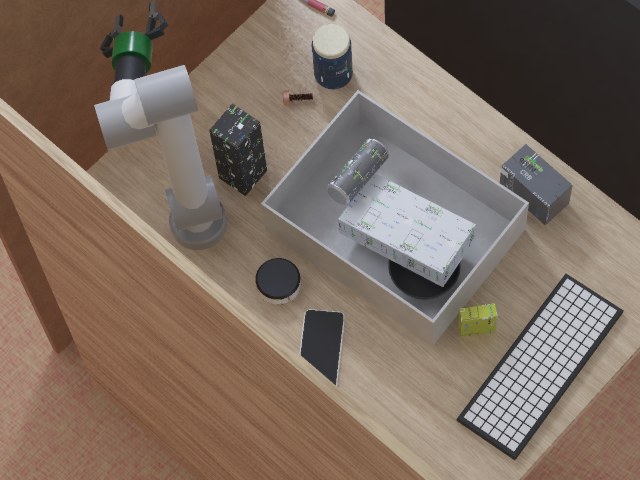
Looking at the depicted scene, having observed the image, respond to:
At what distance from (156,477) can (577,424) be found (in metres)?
0.99

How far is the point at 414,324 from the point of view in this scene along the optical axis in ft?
11.65

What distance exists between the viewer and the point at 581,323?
3.57 meters

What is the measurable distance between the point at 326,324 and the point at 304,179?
0.30 meters

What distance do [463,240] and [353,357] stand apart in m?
0.30

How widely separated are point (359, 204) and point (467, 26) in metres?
0.77

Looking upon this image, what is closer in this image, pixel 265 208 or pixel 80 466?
pixel 265 208

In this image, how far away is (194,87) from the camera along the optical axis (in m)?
3.83

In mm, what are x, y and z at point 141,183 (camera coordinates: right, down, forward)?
(-349, -110, 3747)

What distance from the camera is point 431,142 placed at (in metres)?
3.63

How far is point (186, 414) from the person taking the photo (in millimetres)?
3946

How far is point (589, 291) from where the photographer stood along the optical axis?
11.818ft

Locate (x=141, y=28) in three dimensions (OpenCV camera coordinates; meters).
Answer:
(-0.360, -0.426, 3.861)

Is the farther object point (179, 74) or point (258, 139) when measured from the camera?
point (258, 139)

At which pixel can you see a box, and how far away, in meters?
(477, 320), 3.522 meters

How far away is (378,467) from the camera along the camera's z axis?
3.04 meters

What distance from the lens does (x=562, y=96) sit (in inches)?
162.27

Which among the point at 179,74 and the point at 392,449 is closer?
the point at 392,449
